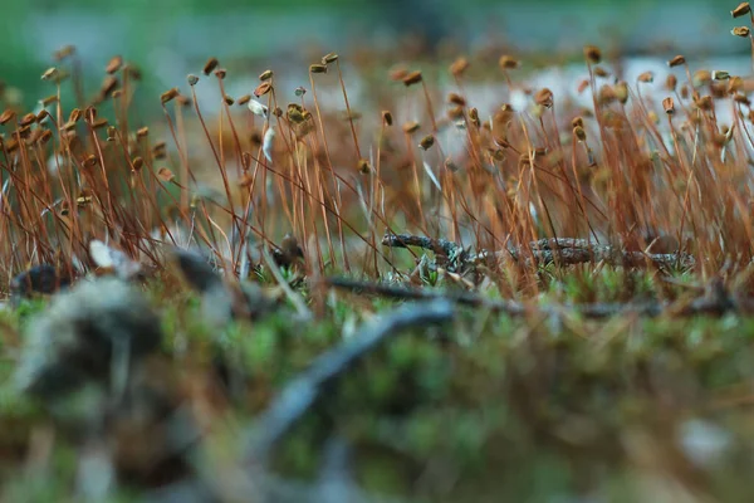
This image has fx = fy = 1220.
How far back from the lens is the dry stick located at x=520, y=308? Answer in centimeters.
25.8 centimetres or so.
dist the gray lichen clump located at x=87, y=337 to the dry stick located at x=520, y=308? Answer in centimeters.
It comes to 9.0 centimetres.
